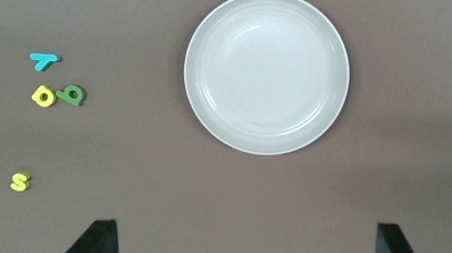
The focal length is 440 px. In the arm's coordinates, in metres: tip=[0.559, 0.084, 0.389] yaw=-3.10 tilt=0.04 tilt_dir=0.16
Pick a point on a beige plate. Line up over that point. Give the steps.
Beige plate: at (267, 73)
Spot straight below the gripper: (280, 83)
Offset right in the image ~ -0.016 m
Offset up in the image ~ 0.014 m
Image right, in the arm's axes = (cos(yaw), sin(yaw)) = (cos(-3.10), sin(-3.10)) = (-0.999, -0.042)
Image up, in the arm's axes = (-sin(yaw), cos(yaw)) = (0.042, -0.999)
Move = offset right * image right + offset up * image up = -0.016 * (-0.999, -0.042) + 0.014 * (0.042, -0.999) = (0.017, -0.013) m
Target = tip + move = (0.559, 0.084) + (0.017, -0.013) = (0.576, 0.071) m
Length of the move = sqrt(0.017**2 + (-0.013)**2) = 0.021 m
Already lined up (within 0.02 m)? 0.021 >= 0.02, so no
